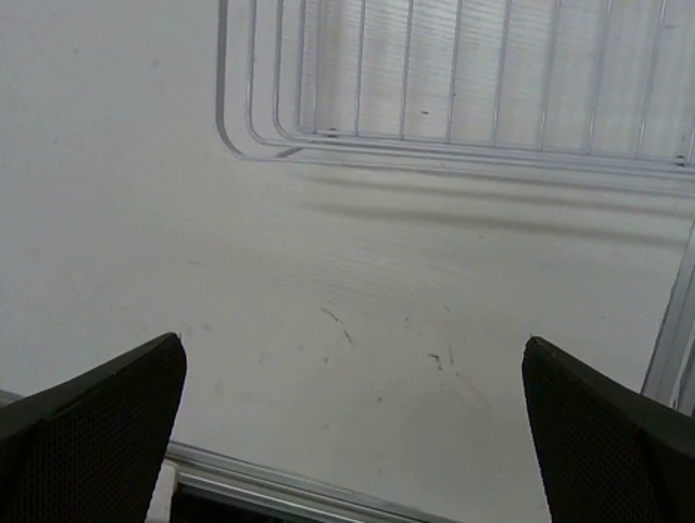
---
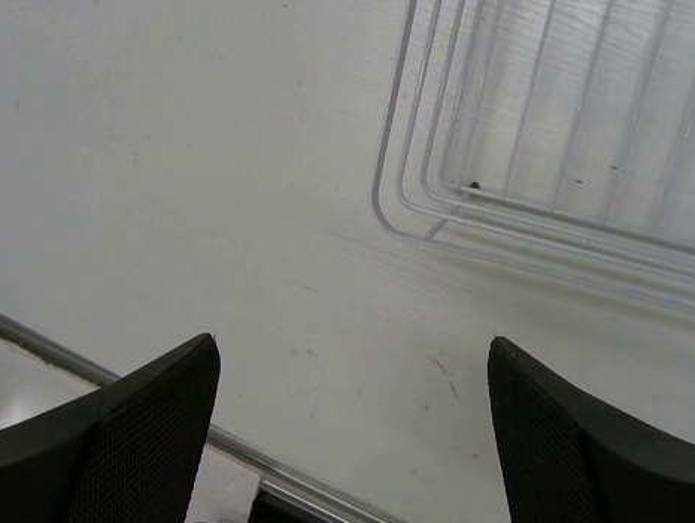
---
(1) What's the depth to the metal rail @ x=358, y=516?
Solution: ~0.483 meters
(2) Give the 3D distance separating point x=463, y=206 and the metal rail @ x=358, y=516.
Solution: ~0.275 meters
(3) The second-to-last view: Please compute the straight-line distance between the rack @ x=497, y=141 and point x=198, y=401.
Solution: ~0.312 meters
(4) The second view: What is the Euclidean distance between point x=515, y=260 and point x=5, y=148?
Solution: ~0.452 meters
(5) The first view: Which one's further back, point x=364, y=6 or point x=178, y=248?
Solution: point x=178, y=248
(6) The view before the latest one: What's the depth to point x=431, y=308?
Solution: ~0.427 meters
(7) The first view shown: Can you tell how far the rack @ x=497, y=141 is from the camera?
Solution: ~0.396 meters
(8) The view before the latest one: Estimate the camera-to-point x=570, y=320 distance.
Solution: ~0.405 meters
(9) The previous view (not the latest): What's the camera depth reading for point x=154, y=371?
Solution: ~0.131 meters
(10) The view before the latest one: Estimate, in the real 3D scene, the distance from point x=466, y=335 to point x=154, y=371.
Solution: ~0.322 meters
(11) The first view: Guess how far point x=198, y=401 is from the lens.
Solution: ~0.485 meters
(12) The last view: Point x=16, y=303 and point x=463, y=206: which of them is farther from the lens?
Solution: point x=16, y=303
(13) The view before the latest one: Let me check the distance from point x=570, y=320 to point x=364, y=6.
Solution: ~0.260 meters
